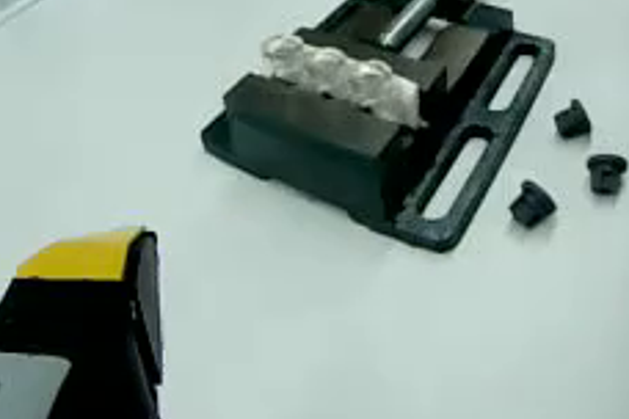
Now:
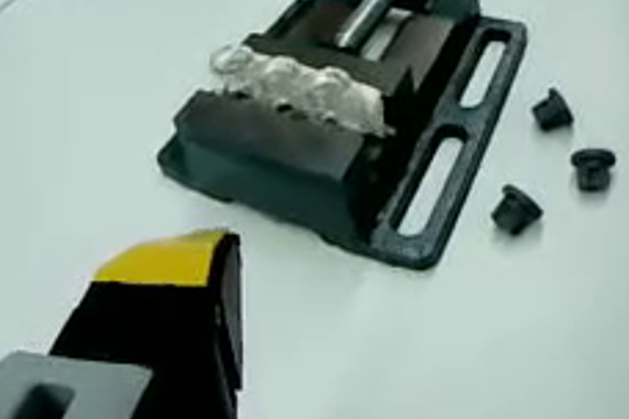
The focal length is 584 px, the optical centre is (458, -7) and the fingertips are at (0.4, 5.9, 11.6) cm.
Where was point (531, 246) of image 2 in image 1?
[544, 237]
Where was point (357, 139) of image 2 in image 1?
[392, 128]
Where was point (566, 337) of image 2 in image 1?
[572, 322]
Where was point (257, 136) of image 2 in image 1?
[301, 118]
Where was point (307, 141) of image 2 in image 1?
[347, 126]
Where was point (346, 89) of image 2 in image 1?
[386, 80]
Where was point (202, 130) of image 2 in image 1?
[250, 109]
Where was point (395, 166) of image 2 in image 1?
[424, 158]
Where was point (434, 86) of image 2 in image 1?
[466, 89]
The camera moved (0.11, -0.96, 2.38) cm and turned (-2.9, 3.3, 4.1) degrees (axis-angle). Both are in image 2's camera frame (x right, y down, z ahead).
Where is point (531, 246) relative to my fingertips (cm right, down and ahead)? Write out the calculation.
Match in image 1: (544, 237)
Lens distortion: significant, but it mostly cancels in the depth
Without the rotation = (544, 237) rotated by (2.9, -3.3, -4.1) degrees = (524, 196)
Disparity in y = 196 - 246 = -50 px
Pixels from centre = 196 - (-7) = 203 px
Depth = (focal length × move down - pixels from centre × move ahead) / disparity = (584 × (-0.96) - 203 × 2.38) / (-50) = (-560.64 - 483.14) / (-50) = -1043.78 / (-50) = 20.9 cm
Right of the camera ≈ 2.8 cm
Down from the camera ≈ 9.7 cm
From the fingertips = (right, down, depth) - fingertips = (2.8, 9.7, 20.9) - (0.4, 5.9, 11.6) = (2.4, 3.8, 9.3) cm
If I closed now, would that point be between the fingertips? no
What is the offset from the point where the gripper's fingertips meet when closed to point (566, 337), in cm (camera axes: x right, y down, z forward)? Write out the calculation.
Match in image 1: (572, 322)
Lens distortion: too large to triangulate
Estimated depth ≈ 17.3 cm
Right of the camera ≈ 3.7 cm
Down from the camera ≈ 11.8 cm
From the fingertips = (right, down, depth) - fingertips = (3.7, 11.8, 17.3) - (0.4, 5.9, 11.6) = (3.3, 5.9, 5.7) cm
If I closed now, would that point be between the fingertips? no
